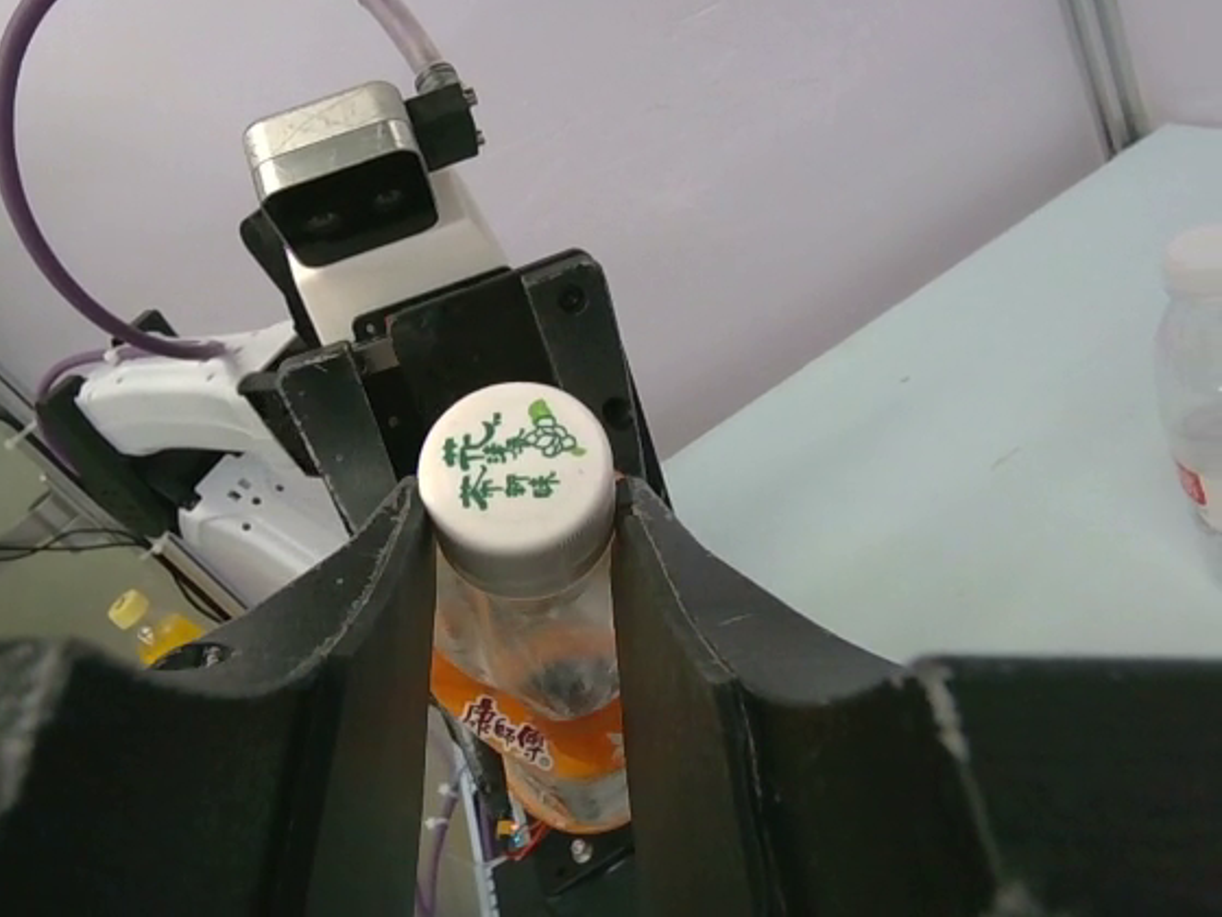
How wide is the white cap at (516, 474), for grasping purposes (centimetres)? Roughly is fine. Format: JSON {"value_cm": 3}
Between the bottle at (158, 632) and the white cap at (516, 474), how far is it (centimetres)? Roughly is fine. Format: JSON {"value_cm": 73}
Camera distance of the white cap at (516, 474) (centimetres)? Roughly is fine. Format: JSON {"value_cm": 13}
